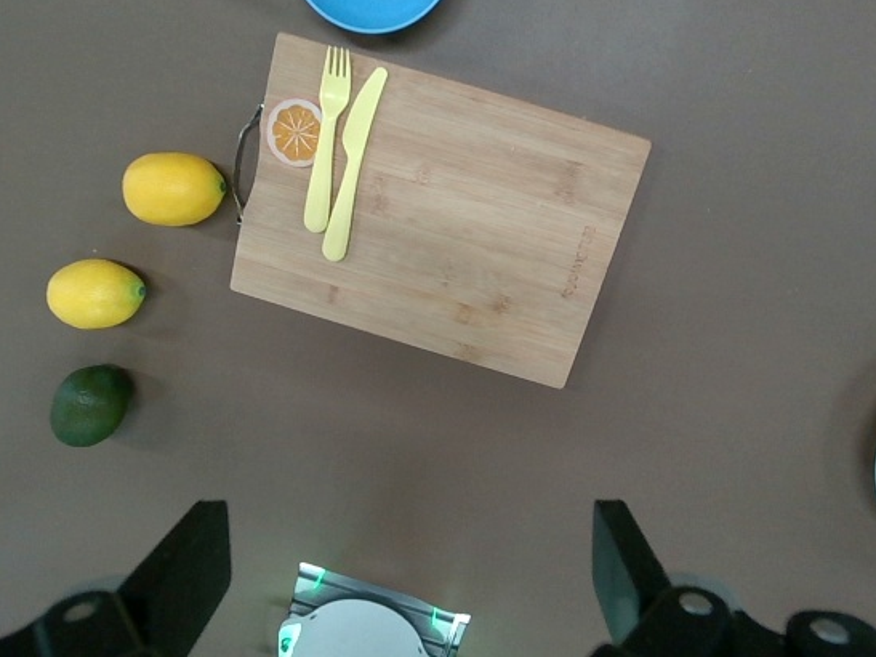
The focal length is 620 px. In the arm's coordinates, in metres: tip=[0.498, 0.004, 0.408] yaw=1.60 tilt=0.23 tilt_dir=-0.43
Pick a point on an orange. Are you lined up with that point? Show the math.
Orange: at (295, 119)
Where the gripper would land: (486, 216)
Offset right in the image ≈ -0.165 m
Offset up in the image ≈ 0.087 m
Image right, in the arm's axes = (cos(yaw), sin(yaw)) = (cos(1.60), sin(1.60)) = (-0.029, 1.000)
Image up, in the arm's axes = (-sin(yaw), cos(yaw)) = (-1.000, -0.029)
Move = offset right × image right + offset up × image up = -0.165 × (-0.029, 1.000) + 0.087 × (-1.000, -0.029) = (-0.082, -0.168) m
New position = tip + move = (0.498, 0.004) + (-0.082, -0.168) = (0.416, -0.164) m
Distance to move = √((-0.082)² + (-0.168)²) = 0.187 m
Lined up (within 0.02 m)? 0.187 ≥ 0.02, so no
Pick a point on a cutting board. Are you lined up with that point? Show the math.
Cutting board: at (495, 199)
Where the gripper would land: (486, 216)
Offset right in the image ≈ 0.008 m
Offset up in the image ≈ 0.015 m
Image right, in the arm's axes = (cos(yaw), sin(yaw)) = (cos(1.60), sin(1.60)) = (-0.029, 1.000)
Image up, in the arm's axes = (-sin(yaw), cos(yaw)) = (-1.000, -0.029)
Move = offset right × image right + offset up × image up = 0.008 × (-0.029, 1.000) + 0.015 × (-1.000, -0.029) = (-0.015, 0.008) m
New position = tip + move = (0.498, 0.004) + (-0.015, 0.008) = (0.483, 0.012) m
Distance to move = √((-0.015)² + 0.008²) = 0.017 m
Lined up (within 0.02 m)? 0.017 < 0.02, so yes
